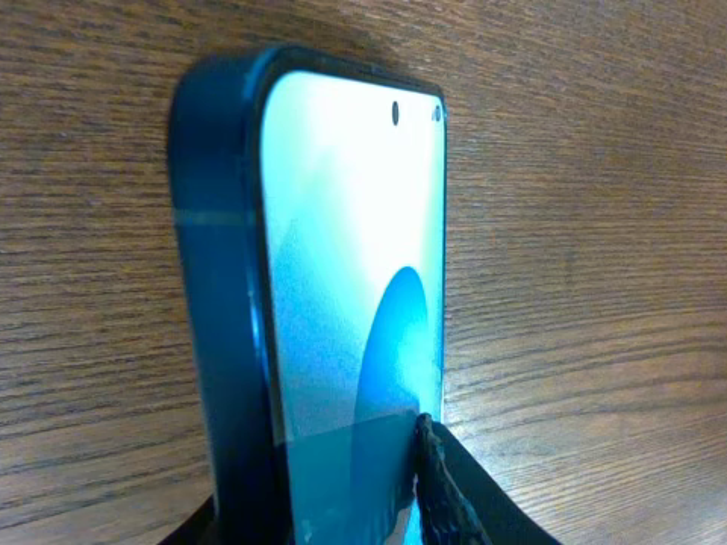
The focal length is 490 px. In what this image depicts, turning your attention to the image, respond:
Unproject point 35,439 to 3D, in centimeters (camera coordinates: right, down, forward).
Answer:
(-5.9, 3.0, 8.7)

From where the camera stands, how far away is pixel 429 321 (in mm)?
100

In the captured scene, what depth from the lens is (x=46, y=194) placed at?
8.0cm

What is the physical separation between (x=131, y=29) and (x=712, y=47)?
0.155m

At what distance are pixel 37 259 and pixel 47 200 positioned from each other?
1.0 centimetres

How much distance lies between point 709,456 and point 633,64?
164 mm

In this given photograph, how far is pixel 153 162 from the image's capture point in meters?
0.085

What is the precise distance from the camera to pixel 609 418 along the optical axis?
0.162 metres

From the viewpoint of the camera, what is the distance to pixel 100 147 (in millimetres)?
81

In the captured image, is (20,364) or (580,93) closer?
(20,364)

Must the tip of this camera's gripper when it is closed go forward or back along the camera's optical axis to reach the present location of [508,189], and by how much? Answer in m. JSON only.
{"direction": "forward", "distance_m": 0.025}

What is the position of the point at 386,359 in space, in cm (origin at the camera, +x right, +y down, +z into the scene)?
(0.4, 1.5, 8.3)

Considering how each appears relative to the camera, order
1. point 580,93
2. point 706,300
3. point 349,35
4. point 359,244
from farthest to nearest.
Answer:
1. point 706,300
2. point 580,93
3. point 349,35
4. point 359,244

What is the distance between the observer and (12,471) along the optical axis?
8.7cm

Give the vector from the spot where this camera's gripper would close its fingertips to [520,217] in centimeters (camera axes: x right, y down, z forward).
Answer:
(4.1, -4.8, 2.9)

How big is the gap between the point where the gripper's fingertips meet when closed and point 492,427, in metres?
0.058

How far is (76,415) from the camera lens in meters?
0.089

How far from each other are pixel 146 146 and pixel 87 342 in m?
0.036

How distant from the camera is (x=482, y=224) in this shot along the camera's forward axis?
0.120 metres

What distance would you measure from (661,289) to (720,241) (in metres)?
0.031

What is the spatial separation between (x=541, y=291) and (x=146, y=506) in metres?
0.108

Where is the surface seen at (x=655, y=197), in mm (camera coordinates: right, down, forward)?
(87, -22, 146)

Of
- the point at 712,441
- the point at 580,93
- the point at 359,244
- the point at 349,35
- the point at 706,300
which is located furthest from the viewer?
the point at 712,441

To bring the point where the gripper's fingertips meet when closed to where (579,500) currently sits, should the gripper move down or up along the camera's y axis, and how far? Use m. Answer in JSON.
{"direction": "down", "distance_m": 0.044}

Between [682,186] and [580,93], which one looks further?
[682,186]

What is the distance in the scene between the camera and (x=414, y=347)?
9.4 centimetres

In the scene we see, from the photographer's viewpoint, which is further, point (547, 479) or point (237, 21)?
point (547, 479)
